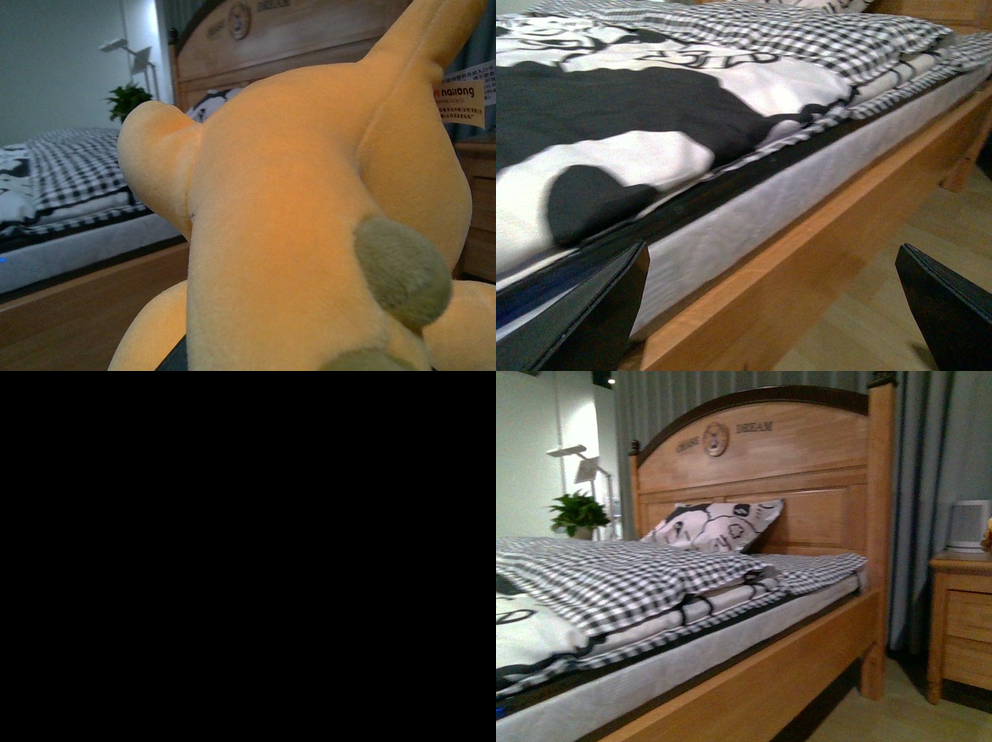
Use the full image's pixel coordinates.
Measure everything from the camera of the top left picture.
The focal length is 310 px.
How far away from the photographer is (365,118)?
0.355 feet

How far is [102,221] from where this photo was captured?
0.610 m

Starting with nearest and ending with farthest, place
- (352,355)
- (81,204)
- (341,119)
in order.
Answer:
(352,355) < (341,119) < (81,204)

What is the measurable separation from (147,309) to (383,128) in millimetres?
107

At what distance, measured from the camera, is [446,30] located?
12.8cm

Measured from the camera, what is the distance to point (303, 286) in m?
0.060

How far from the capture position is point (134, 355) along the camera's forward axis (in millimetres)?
96

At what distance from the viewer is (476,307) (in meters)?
0.112

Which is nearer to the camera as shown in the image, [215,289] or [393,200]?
[215,289]

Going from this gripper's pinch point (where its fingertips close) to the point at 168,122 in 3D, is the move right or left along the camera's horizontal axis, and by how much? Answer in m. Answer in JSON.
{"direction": "left", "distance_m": 0.041}

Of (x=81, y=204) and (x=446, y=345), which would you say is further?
(x=81, y=204)

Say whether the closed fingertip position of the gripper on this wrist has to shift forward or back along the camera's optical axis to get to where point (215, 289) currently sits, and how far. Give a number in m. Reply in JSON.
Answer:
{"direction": "back", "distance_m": 0.034}

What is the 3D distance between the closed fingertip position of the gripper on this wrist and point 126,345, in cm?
5.7

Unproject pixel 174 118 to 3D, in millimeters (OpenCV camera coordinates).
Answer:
(-32, -31, 133)

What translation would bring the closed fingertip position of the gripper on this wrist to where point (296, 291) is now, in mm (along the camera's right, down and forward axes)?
(2, -2, -41)

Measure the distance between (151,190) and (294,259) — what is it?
73 millimetres

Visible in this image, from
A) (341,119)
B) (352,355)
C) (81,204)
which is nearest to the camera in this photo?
(352,355)

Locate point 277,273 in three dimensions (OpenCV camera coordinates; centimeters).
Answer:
(0.6, 1.7, 6.2)

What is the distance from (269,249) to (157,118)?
0.090 metres

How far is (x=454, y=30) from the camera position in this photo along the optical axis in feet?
0.419

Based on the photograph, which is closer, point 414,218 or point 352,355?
point 352,355

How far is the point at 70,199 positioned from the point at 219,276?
628mm

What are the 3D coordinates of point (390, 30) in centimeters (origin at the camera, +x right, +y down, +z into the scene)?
(6.4, -7.2, 13.8)

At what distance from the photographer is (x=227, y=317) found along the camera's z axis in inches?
2.41

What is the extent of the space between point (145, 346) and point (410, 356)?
0.077 meters

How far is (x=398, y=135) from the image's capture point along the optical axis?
0.369 feet
